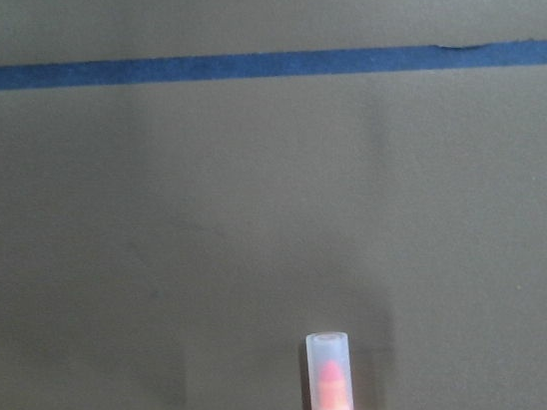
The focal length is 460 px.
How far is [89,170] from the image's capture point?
19.0 cm

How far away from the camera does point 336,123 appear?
0.185 m

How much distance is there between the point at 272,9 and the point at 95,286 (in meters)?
0.133

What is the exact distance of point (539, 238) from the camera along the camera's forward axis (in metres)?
0.178

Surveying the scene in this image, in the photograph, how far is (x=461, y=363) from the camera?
0.582ft

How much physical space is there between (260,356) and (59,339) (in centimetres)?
8.0

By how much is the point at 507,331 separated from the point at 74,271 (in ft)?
0.564

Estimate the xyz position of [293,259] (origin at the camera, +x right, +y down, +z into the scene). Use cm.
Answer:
(0.8, 2.2, 18.3)

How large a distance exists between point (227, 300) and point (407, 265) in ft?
0.237

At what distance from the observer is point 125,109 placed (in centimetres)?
19.1

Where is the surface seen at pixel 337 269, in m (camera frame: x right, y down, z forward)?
(0.025, 0.026, 0.182)

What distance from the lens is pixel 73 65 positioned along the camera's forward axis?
0.193m

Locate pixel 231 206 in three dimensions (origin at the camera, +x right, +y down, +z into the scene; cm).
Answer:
(-1.7, 0.1, 18.6)

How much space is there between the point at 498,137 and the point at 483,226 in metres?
0.037

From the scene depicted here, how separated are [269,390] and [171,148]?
0.339 feet

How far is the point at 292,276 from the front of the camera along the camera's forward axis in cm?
18.3

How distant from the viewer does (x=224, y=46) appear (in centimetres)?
19.0

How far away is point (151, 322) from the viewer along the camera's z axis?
185 millimetres
